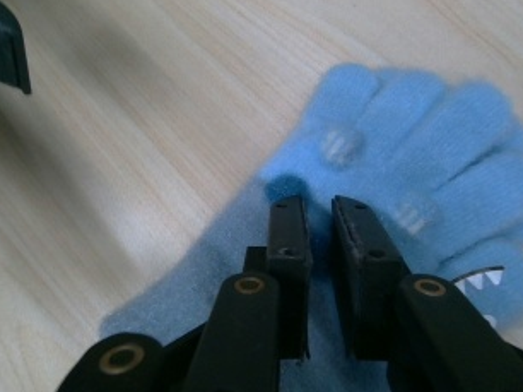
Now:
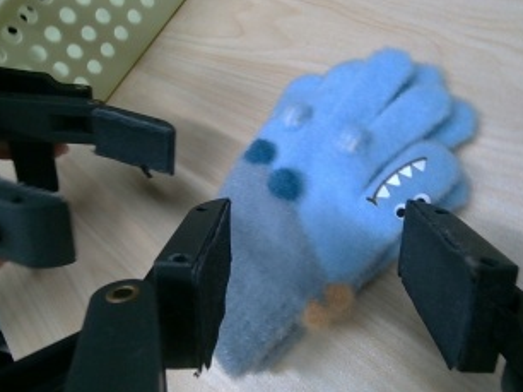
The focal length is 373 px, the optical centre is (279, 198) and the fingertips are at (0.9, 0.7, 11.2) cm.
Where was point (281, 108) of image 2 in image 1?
[319, 121]
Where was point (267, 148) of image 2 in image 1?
[297, 188]
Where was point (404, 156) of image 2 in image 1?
[476, 257]
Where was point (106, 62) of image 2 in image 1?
out of view
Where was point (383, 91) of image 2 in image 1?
[467, 149]
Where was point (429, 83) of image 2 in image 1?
out of view
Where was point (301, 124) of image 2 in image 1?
[348, 162]
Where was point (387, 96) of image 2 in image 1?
[469, 158]
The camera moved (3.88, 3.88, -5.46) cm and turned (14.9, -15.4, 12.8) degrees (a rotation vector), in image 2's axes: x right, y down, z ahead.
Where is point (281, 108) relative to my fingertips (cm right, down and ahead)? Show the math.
In image 1: (319, 121)
Lens distortion: small
Without the rotation = (319, 121) rotated by (-14.9, 15.4, -12.8) degrees = (415, 198)
Parallax in x = 415 − 281 = 134 px
Pixels from centre = 415 − 279 = 136 px
Depth = (focal length × move right − pixels from centre × move ahead) ÷ parallax = (373 × 3.88 − 136 × (-5.46)) ÷ 134 = (1447.24 − (-742.56)) ÷ 134 = 2189.8 ÷ 134 = 16.3 cm
Right of the camera = (x − centre x) × depth ÷ focal length = (281 − 279) × 16.3 ÷ 373 = 0.1 cm
Down from the camera = (y − centre y) × depth ÷ focal length = (108 − 198) × 16.3 ÷ 373 = -3.9 cm
From the fingertips = (right, down, depth) − fingertips = (0.1, -3.9, 16.3) − (0.9, 0.7, 11.2) = (-0.8, -4.6, 5.1) cm
Would the fingertips close on that exact spot? no
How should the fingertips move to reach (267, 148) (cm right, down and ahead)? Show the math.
In image 1: (297, 188)
Lens distortion: small
Without the rotation = (297, 188) rotated by (-14.9, 15.4, -12.8) degrees = (411, 272)
Parallax in x = 411 − 267 = 144 px
Pixels from centre = 411 − 279 = 132 px
Depth = (focal length × move right − pixels from centre × move ahead) ÷ parallax = (373 × 3.88 − 132 × (-5.46)) ÷ 144 = (1447.24 − (-720.72)) ÷ 144 = 2167.96 ÷ 144 = 15.1 cm
Right of the camera = (x − centre x) × depth ÷ focal length = (267 − 279) × 15.1 ÷ 373 = -0.5 cm
Down from the camera = (y − centre y) × depth ÷ focal length = (148 − 198) × 15.1 ÷ 373 = -2.0 cm
From the fingertips = (right, down, depth) − fingertips = (-0.5, -2.0, 15.1) − (0.9, 0.7, 11.2) = (-1.4, -2.7, 3.9) cm
Would the fingertips close on that exact spot? no
